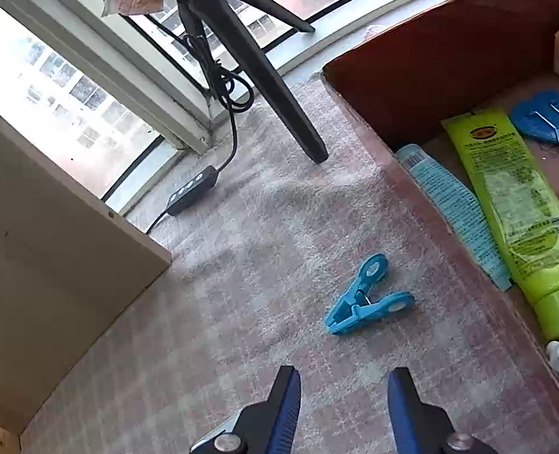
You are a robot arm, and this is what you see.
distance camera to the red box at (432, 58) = 17.4 cm
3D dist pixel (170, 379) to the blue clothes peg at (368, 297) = 17.9 cm
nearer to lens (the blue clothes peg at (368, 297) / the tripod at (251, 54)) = The blue clothes peg
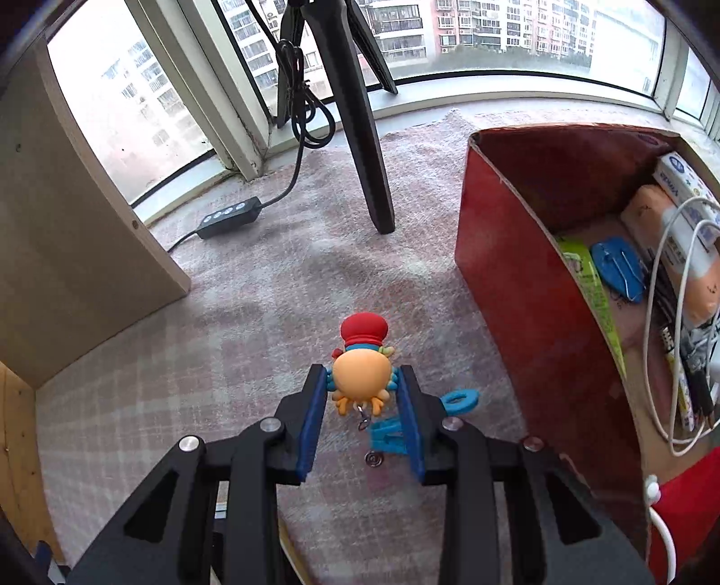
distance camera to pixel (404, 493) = 11.4 cm
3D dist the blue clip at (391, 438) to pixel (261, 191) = 23.0 cm
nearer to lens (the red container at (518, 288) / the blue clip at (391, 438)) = The red container
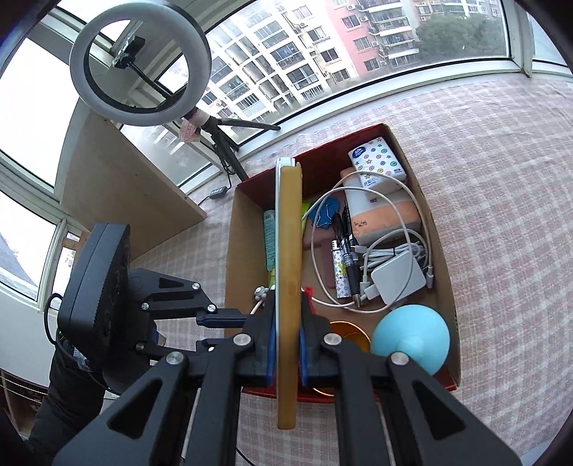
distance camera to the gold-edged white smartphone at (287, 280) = 8.6 cm
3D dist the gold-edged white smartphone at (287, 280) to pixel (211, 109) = 50.7 cm
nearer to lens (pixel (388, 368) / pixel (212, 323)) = Pixel (388, 368)
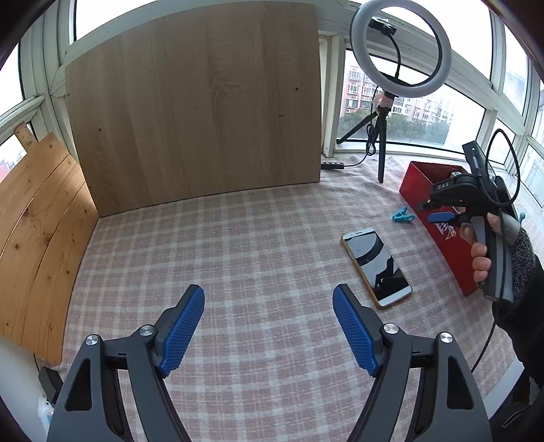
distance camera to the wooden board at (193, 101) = 31.4 cm
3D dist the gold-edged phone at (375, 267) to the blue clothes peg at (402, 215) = 15.5 cm
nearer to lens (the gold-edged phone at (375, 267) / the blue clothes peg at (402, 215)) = The gold-edged phone
